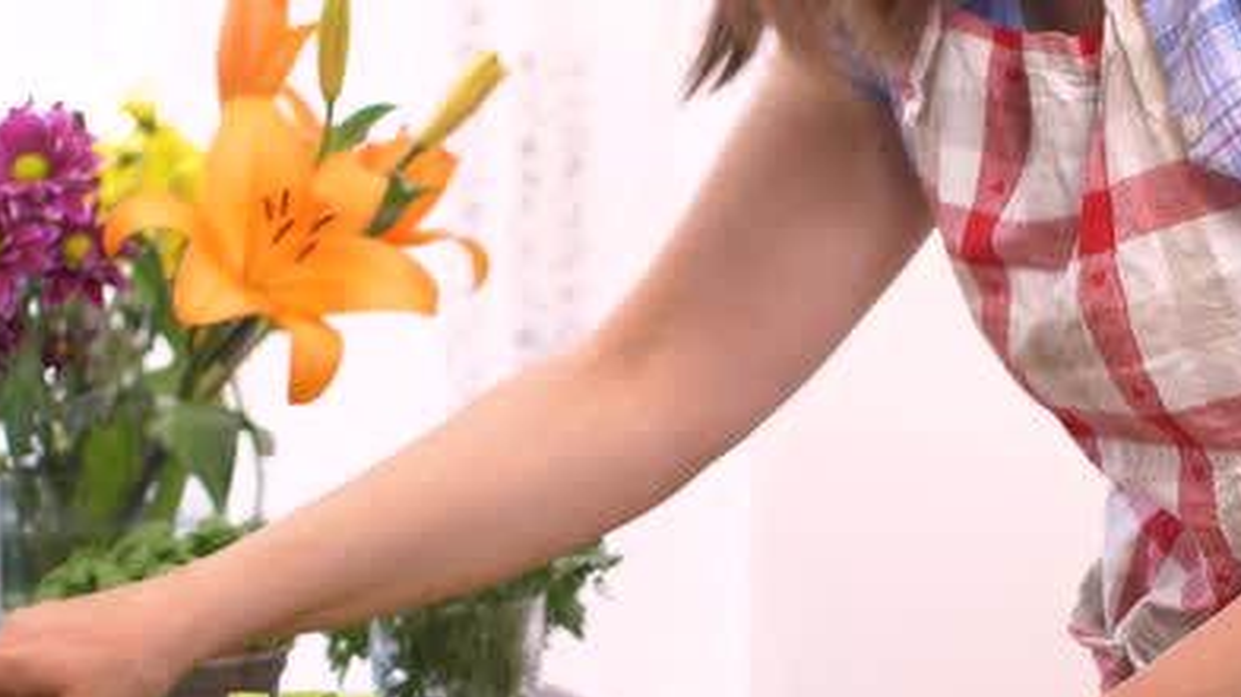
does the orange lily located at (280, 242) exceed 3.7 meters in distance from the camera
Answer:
no
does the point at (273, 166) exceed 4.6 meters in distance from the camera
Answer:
no
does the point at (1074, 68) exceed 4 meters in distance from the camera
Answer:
no
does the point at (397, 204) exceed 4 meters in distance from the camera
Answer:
no
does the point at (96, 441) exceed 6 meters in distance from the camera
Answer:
no
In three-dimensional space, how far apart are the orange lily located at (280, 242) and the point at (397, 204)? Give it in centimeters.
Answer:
10.1
